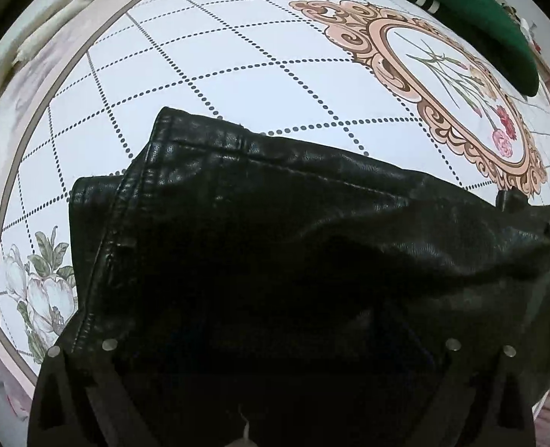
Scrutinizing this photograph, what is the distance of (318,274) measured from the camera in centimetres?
10.7

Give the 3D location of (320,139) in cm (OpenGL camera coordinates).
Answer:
(2.6, 4.8, -12.4)

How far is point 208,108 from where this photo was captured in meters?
0.122

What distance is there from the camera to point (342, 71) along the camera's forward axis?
0.134 meters

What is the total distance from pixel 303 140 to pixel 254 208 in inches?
1.90

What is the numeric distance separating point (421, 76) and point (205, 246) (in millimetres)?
214

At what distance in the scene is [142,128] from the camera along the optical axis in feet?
0.387

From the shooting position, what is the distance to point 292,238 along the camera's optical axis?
4.29 inches

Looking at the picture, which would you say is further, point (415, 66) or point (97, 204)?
point (415, 66)

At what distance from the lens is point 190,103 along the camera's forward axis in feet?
0.401

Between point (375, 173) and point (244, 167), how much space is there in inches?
2.79

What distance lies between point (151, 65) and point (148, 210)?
0.382 feet

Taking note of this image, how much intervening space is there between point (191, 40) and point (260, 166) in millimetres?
129

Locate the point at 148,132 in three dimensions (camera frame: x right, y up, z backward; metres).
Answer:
(-0.076, 0.055, -0.118)

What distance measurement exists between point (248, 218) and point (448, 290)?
12.5 centimetres

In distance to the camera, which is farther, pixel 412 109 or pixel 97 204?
pixel 412 109

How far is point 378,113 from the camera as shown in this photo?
0.429ft

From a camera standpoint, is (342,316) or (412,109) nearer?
(342,316)

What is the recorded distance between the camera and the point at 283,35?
136 mm

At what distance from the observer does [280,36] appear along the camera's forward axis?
13.6 cm

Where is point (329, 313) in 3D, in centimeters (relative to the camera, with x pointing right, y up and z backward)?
(2.6, -4.4, -10.4)
